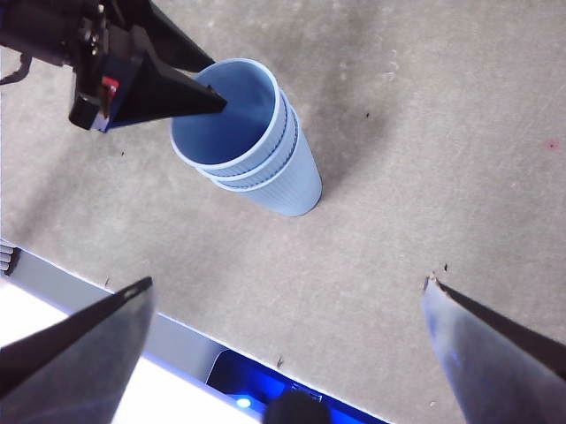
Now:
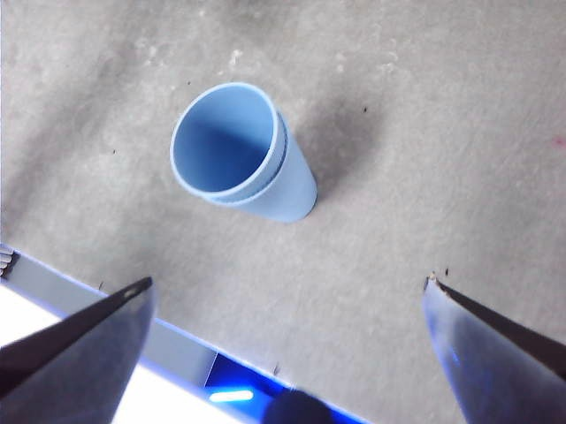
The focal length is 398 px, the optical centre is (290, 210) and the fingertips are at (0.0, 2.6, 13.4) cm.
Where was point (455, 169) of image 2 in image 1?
[454, 170]
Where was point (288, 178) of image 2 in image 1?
[295, 171]
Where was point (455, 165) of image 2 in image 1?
[453, 167]
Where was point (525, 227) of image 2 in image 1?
[521, 225]
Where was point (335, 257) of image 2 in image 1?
[338, 254]
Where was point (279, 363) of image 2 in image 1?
[282, 356]
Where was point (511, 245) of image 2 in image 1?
[508, 241]
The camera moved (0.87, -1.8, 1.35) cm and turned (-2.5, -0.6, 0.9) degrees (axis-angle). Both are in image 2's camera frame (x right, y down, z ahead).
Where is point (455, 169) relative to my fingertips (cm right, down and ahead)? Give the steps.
In image 1: (454, 170)
Lens distortion: small
With the camera's turn undone = (454, 170) rotated by (2.5, 0.6, -0.9) degrees = (459, 150)
Disparity in y = 150 − 169 = -19 px
Pixels from centre = 150 − 210 = -60 px
Depth = (focal length × move down − pixels from centre × move ahead) ÷ disparity = (398 × (-1.8) − (-60) × 1.35) ÷ (-19) = (-716.4 − (-81)) ÷ (-19) = -635.4 ÷ (-19) = 33.4 cm
Right of the camera = (x − centre x) × depth ÷ focal length = (455 − 290) × 33.4 ÷ 398 = 13.8 cm
Down from the camera = (y − centre y) × depth ÷ focal length = (169 − 210) × 33.4 ÷ 398 = -3.4 cm
From the fingertips = (right, down, depth) − fingertips = (13.8, -3.4, 33.4) − (0.0, 2.6, 13.4) = (13.8, -6.0, 20.0) cm
Between the fingers? no
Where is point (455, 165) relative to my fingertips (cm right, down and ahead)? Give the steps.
In image 1: (453, 167)
Lens distortion: small
With the camera's turn undone = (453, 167) rotated by (2.5, 0.6, -0.9) degrees = (458, 146)
Disparity in y = 146 − 165 = -19 px
Pixels from centre = 146 − 210 = -64 px
Depth = (focal length × move down − pixels from centre × move ahead) ÷ disparity = (398 × (-1.8) − (-64) × 1.35) ÷ (-19) = (-716.4 − (-86.4)) ÷ (-19) = -630 ÷ (-19) = 33.2 cm
Right of the camera = (x − centre x) × depth ÷ focal length = (455 − 290) × 33.2 ÷ 398 = 13.8 cm
Down from the camera = (y − centre y) × depth ÷ focal length = (165 − 210) × 33.2 ÷ 398 = -3.8 cm
From the fingertips = (right, down, depth) − fingertips = (13.8, -3.8, 33.2) − (0.0, 2.6, 13.4) = (13.8, -6.4, 19.8) cm
Between the fingers? no
